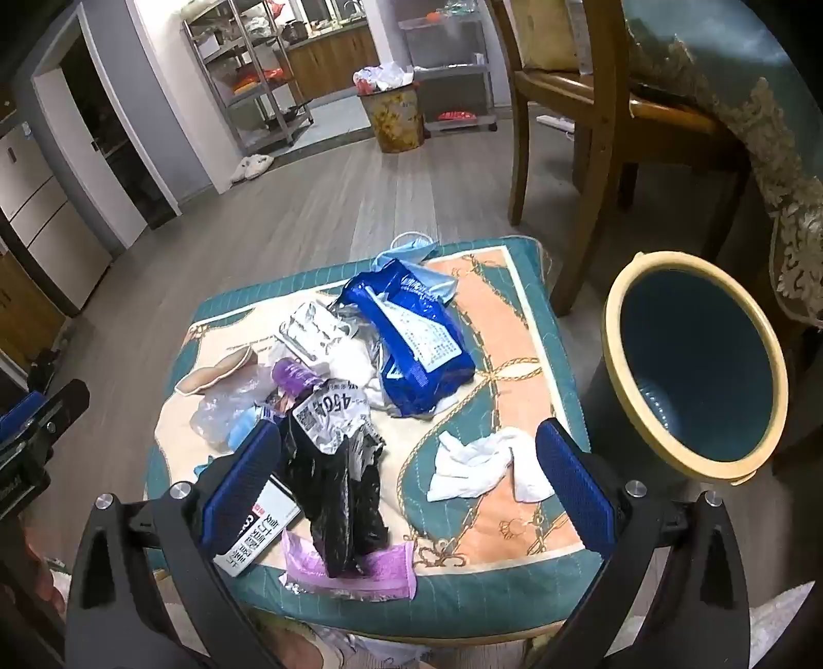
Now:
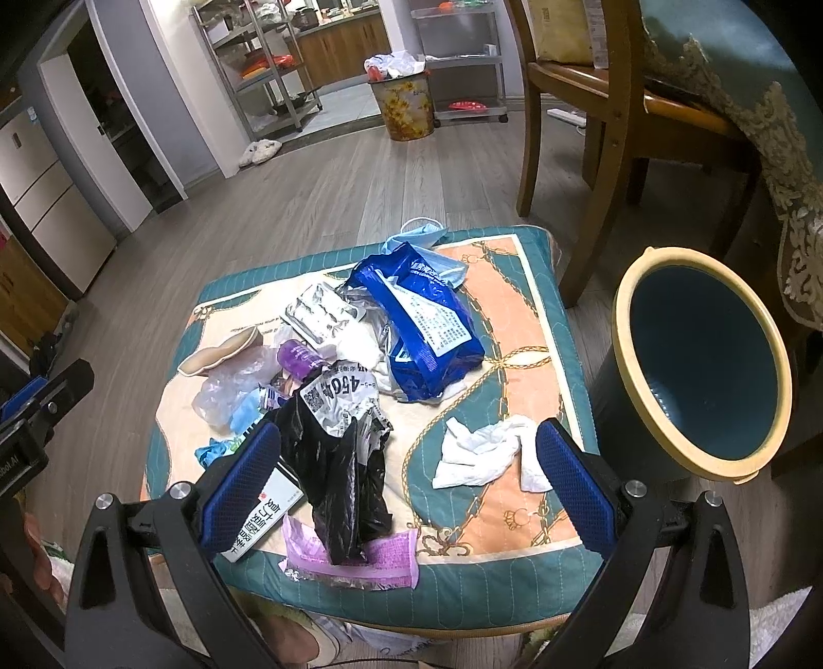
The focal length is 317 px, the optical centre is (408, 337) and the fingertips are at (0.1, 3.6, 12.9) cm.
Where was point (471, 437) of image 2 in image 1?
[464, 450]
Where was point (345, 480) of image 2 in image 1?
[338, 496]
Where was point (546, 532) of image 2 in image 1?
[541, 540]
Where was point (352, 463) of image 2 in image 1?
[344, 479]
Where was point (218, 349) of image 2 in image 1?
[214, 369]
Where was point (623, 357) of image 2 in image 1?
[614, 365]
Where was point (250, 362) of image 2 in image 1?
[245, 381]
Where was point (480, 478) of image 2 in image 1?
[474, 490]
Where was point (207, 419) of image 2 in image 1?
[205, 437]
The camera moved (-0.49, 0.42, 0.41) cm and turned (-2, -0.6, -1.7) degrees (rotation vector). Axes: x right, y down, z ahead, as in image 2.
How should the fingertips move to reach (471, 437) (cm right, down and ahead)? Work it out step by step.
Match in image 1: (464, 450)
Lens distortion: small
Without the rotation = (464, 450) rotated by (2, 0.6, 1.7) degrees = (464, 440)
Disparity in x = 464 - 471 = -7 px, too small to triangulate
Depth by eye: about 23.0 cm
Right of the camera: about 4.8 cm
Down from the camera: about 7.6 cm
Offset = (right, down, depth) - fingertips = (4.8, 7.6, 23.0) - (0.1, 3.6, 12.9) = (4.7, 4.0, 10.1) cm
Between the fingers? no
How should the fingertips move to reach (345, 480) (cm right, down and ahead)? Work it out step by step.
Match in image 1: (338, 496)
Lens distortion: too large to triangulate
Depth by eye: about 16.5 cm
Right of the camera: about -3.6 cm
Down from the camera: about 8.1 cm
Offset = (right, down, depth) - fingertips = (-3.6, 8.1, 16.5) - (0.1, 3.6, 12.9) = (-3.7, 4.5, 3.6) cm
Between the fingers? no
